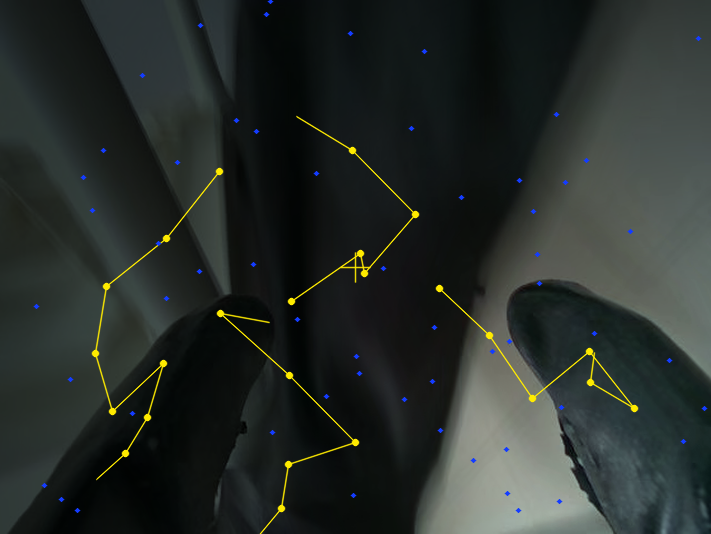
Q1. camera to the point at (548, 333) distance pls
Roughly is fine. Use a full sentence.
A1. The picture puts the point at (548, 333) at a depth of 86 millimeters.

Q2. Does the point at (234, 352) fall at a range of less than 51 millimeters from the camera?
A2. no

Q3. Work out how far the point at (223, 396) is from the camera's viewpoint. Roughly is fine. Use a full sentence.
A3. The distance between the lens and the point at (223, 396) is 76 millimeters.

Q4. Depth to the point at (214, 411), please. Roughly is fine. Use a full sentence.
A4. The z-distance from the camera to the point at (214, 411) is 72 millimeters.

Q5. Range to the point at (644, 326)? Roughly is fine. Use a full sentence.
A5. The z-distance from the camera to the point at (644, 326) is 74 millimeters.

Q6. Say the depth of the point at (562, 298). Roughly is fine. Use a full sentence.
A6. Measured from the camera, the point at (562, 298) is 86 millimeters away.

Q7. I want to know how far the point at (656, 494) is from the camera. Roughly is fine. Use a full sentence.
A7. From the viewpoint of this photo, the point at (656, 494) is 61 millimeters away.

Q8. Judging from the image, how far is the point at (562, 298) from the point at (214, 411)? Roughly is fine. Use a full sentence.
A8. The vector from the point at (562, 298) to the point at (214, 411) has a length of 66 millimeters.

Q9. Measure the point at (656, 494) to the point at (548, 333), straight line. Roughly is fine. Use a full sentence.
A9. distance from the point at (656, 494) to the point at (548, 333) is roughly 31 millimeters

